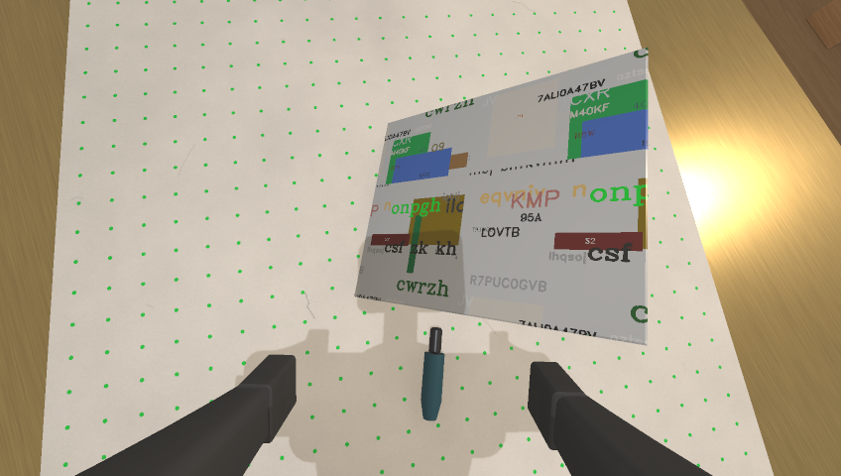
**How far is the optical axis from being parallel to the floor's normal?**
13°

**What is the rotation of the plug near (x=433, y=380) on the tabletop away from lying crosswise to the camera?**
85°

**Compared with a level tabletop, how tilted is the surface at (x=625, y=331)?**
41°

